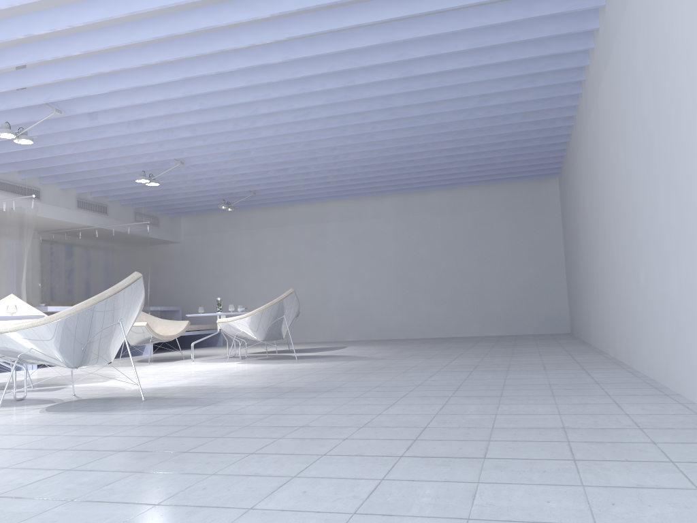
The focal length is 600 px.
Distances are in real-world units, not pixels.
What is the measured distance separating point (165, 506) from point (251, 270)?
32.7 feet

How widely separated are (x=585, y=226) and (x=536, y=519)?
5.62 m

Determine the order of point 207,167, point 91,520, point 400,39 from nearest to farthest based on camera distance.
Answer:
1. point 91,520
2. point 400,39
3. point 207,167

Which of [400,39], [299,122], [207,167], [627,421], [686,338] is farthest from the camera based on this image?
[207,167]

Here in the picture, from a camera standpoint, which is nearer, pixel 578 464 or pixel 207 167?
pixel 578 464

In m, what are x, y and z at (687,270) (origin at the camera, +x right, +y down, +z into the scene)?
(1.42, 0.04, 2.53)

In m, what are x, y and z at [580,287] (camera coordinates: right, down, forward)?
(2.85, 0.31, 7.42)

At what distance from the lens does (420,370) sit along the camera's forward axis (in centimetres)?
460

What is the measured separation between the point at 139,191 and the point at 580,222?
6263 mm

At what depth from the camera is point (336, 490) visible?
4.99 ft

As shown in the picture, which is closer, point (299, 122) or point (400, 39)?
point (400, 39)

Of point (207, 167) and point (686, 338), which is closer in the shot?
point (686, 338)

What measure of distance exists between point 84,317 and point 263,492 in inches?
87.2

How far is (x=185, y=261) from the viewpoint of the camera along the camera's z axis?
11713 millimetres

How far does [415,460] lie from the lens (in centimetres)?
180

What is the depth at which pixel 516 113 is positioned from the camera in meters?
6.29

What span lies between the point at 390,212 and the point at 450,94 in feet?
16.2

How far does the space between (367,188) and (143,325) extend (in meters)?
4.55

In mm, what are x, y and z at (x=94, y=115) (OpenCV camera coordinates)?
(-2551, -1465, 6057)

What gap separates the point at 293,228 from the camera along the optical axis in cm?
1113

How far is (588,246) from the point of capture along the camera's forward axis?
20.3ft

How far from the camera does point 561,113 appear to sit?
6479 mm

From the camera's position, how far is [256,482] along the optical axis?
1.63 metres
